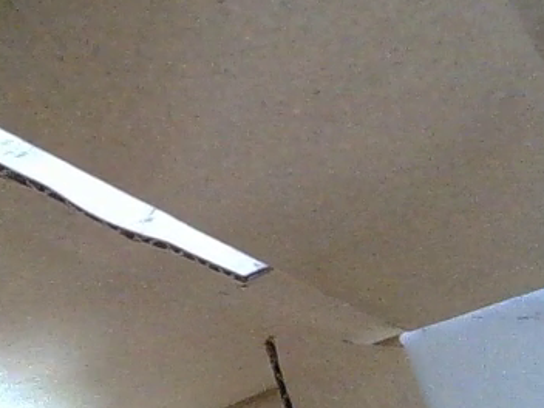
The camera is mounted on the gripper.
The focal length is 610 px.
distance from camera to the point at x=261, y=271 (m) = 0.108
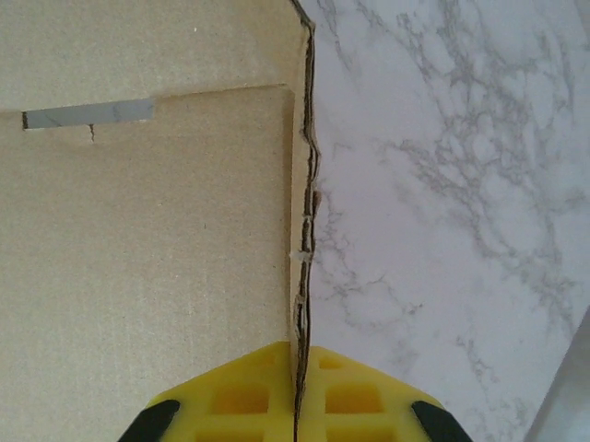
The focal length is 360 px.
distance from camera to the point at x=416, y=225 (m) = 0.291
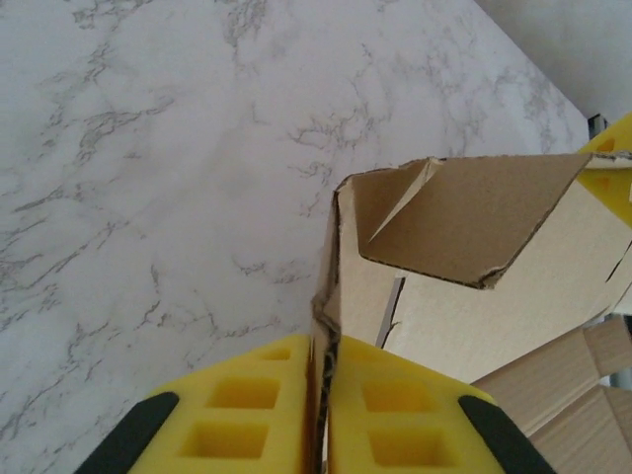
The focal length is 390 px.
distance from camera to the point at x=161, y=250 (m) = 0.191
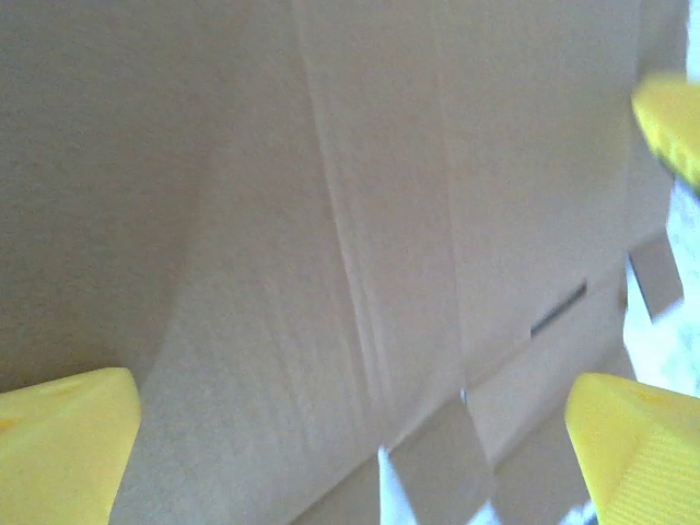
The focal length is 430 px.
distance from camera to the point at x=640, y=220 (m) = 0.274
